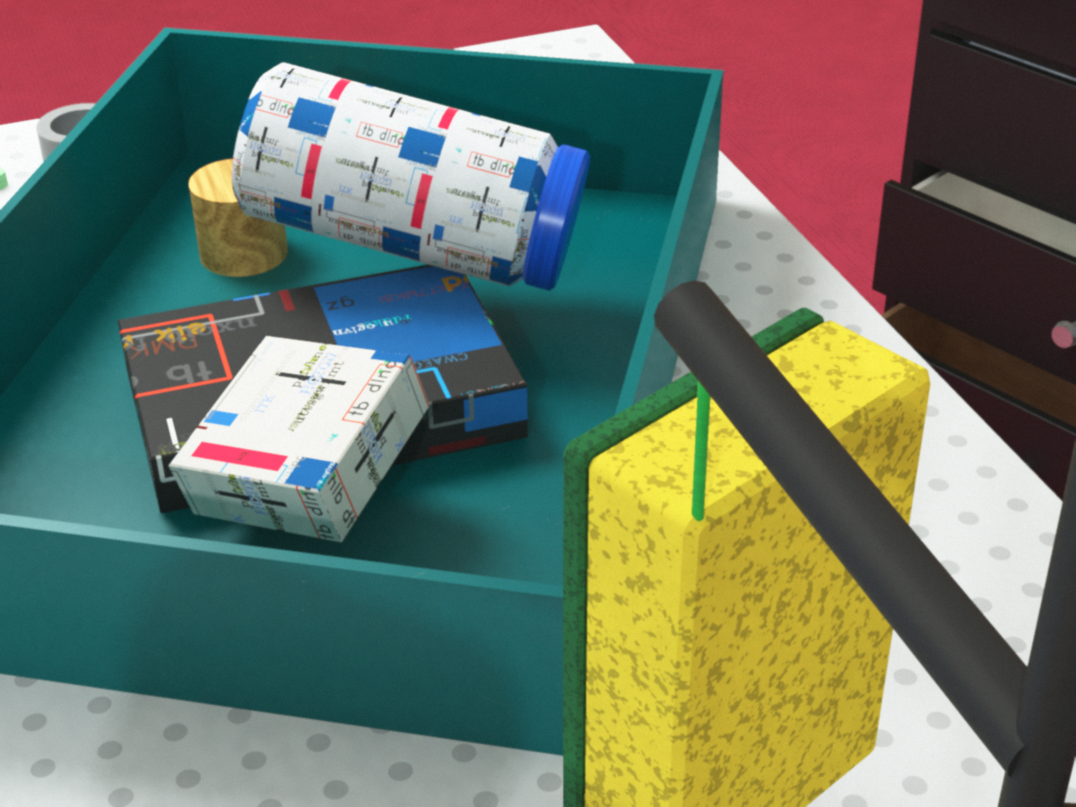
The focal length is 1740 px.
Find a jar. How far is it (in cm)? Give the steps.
Pixel: (408, 177)
Edges: (238, 131), (575, 222)
Span in pixels = √((575 − 238)² + (222 − 131)²) = 349 px
True span ≈ 15.4 cm
Distance = focal length × true span ÷ span in pixels = 1740 × 15.4 ÷ 349 = 76.8 cm
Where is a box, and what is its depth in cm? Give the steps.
Pixel: (301, 437)
Edges: (242, 523), (355, 348)
Span in pixels = √((355 − 242)² + (523 − 348)²) = 208 px
True span ≈ 8.3 cm
Distance = focal length × true span ÷ span in pixels = 1740 × 8.3 ÷ 208 = 69.4 cm
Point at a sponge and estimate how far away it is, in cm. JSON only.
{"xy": [730, 597], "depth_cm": 33.0}
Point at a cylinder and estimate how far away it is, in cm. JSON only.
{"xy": [230, 229], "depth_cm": 84.6}
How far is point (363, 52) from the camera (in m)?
0.909
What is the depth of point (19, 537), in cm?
60.0
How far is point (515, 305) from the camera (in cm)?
83.8
